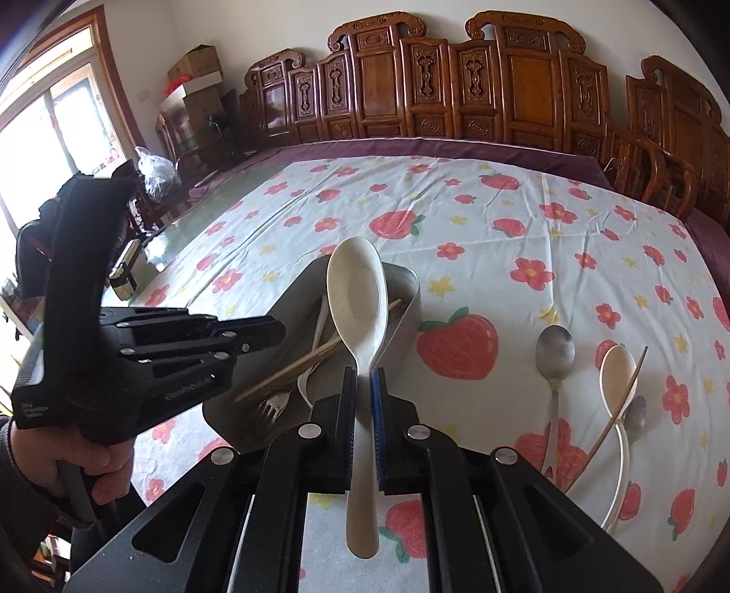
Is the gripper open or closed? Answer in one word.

Closed

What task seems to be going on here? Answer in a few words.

Sorting utensils into a tray

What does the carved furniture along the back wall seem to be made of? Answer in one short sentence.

It seems to be made of wood.

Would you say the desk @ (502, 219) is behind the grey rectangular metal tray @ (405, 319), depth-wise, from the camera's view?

Yes

